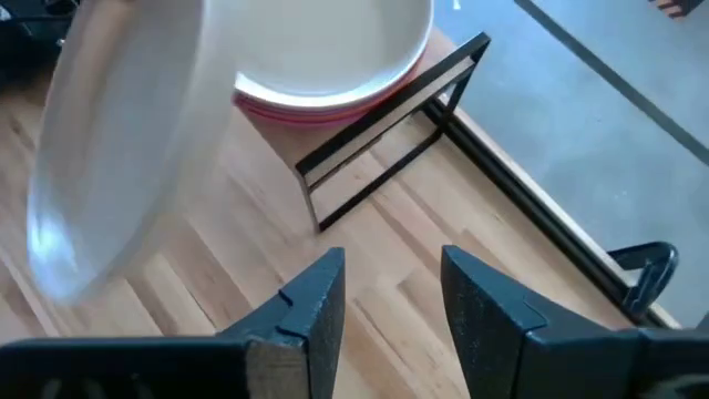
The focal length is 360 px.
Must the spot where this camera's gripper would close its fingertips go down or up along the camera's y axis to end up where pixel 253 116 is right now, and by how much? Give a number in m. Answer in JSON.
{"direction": "up", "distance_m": 0.090}

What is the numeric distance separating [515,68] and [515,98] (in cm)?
15.7

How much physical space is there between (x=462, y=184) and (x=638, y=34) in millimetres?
1909

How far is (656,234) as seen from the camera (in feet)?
4.631

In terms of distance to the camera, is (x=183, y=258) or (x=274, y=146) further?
(x=183, y=258)

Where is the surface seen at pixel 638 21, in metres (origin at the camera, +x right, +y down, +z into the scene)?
(1.352, -0.874, 1.743)

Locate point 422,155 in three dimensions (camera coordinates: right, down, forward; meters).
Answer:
(0.079, -0.058, 0.468)

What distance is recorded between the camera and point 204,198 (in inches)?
16.88

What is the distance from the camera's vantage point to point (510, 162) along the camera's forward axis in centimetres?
46.8

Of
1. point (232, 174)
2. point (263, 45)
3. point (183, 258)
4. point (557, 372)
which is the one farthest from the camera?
point (232, 174)

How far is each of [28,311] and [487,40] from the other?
1.741 ft

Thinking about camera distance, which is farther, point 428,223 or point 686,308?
point 686,308

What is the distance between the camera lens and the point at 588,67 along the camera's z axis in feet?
5.380

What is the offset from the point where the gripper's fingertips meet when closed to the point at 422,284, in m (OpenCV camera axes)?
(0.060, 0.079, 0.308)

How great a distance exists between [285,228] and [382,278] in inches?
5.03

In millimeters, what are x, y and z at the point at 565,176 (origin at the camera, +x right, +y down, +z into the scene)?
(828, -96, 1457)

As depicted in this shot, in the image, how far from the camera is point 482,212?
45.0 centimetres

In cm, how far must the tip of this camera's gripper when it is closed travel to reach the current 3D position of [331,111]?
18.4

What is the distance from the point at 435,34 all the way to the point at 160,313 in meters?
0.398

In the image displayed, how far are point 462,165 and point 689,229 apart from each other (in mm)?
1529

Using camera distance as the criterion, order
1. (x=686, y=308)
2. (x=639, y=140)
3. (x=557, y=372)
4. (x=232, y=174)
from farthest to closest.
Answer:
(x=639, y=140)
(x=686, y=308)
(x=232, y=174)
(x=557, y=372)

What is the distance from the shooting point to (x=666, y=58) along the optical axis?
1689 mm

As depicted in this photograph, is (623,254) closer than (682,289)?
Yes

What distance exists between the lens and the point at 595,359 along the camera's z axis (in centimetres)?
4.7

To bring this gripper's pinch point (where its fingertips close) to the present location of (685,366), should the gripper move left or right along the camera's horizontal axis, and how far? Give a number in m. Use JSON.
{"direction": "right", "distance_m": 0.022}

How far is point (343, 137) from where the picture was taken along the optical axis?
0.268 m

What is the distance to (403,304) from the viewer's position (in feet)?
1.339
